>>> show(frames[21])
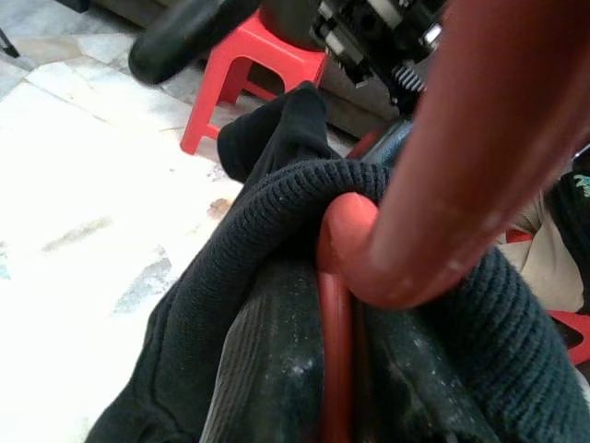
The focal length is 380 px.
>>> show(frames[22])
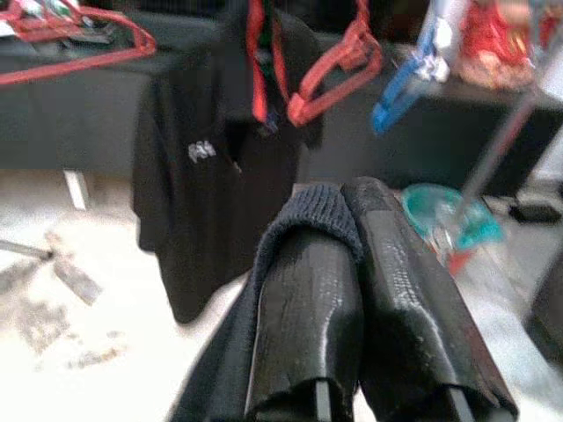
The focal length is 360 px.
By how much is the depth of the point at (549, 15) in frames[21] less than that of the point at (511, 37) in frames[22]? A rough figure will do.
1.05 meters
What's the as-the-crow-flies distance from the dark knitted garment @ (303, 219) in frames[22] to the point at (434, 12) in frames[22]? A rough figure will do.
1.39 meters
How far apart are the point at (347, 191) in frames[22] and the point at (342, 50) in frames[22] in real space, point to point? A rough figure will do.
0.43 meters
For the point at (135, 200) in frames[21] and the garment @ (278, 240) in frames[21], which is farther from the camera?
the point at (135, 200) in frames[21]
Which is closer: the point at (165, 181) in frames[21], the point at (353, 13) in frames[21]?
the point at (353, 13) in frames[21]
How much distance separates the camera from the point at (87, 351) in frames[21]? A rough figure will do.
0.76 meters
